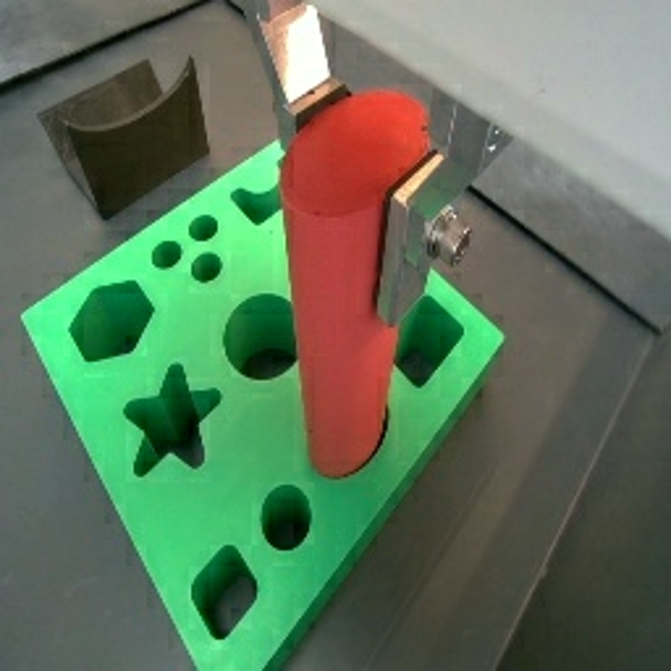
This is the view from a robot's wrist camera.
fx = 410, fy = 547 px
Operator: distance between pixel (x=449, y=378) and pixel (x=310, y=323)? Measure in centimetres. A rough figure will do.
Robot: approx. 14 centimetres
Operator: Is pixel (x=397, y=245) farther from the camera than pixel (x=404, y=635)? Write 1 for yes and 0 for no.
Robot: 0
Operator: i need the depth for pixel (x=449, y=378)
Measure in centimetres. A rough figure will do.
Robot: approx. 26 centimetres
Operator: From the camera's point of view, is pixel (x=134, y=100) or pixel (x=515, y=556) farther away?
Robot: pixel (x=134, y=100)
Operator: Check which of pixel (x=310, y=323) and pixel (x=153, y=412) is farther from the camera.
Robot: pixel (x=153, y=412)
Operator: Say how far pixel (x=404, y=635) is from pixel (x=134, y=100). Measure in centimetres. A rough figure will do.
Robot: approx. 46 centimetres
